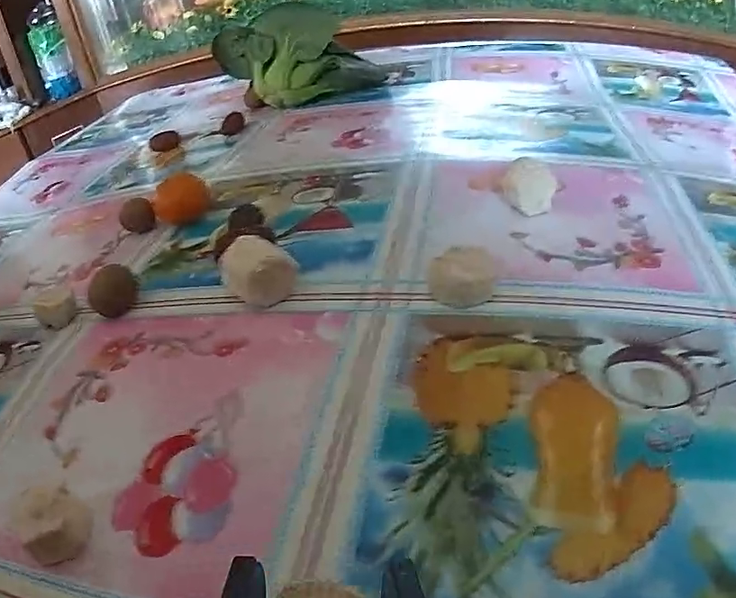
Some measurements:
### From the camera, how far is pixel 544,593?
approx. 110 millimeters

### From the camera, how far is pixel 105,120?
approx. 630 millimeters

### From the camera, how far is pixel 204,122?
approx. 518 millimeters

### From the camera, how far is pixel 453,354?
approx. 184 millimeters

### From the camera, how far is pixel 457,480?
approx. 140 millimeters

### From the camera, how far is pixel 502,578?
approx. 115 millimeters

